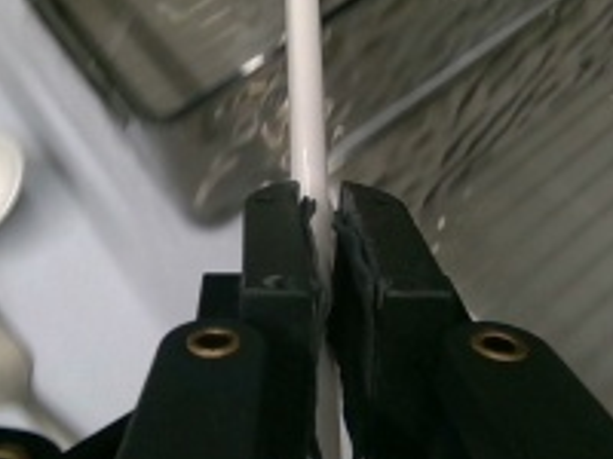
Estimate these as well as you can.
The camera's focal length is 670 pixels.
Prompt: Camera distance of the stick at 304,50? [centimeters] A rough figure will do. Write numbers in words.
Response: Ten centimetres

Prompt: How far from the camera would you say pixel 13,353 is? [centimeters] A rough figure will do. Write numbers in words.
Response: Twenty-two centimetres

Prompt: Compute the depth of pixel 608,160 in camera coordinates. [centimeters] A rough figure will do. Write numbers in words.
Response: Twenty-four centimetres

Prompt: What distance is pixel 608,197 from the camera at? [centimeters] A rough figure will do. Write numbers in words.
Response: Twenty-four centimetres

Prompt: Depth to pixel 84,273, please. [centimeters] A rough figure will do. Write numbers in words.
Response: Twenty-four centimetres

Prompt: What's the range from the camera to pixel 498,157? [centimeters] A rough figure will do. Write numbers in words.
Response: Twenty-five centimetres

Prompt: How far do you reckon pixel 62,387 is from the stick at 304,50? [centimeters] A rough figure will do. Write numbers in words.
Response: Seventeen centimetres

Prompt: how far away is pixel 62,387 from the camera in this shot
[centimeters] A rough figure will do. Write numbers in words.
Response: Twenty-two centimetres

